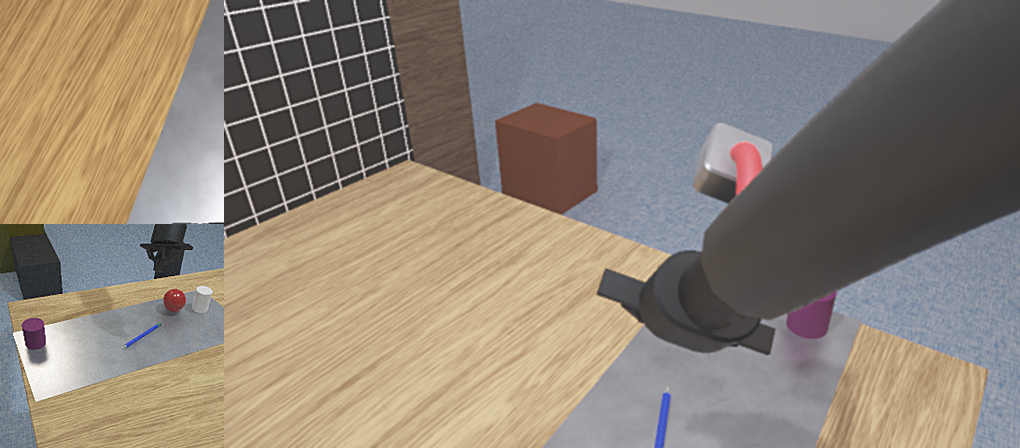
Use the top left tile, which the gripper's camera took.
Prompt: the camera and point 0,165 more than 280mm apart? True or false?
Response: true

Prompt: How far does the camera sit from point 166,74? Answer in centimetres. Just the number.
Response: 32.3

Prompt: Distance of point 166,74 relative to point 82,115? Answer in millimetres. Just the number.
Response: 94

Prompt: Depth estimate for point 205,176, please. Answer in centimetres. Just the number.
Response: 27.2

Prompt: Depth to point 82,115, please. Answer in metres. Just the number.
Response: 0.352

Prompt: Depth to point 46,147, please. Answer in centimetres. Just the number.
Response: 35.9

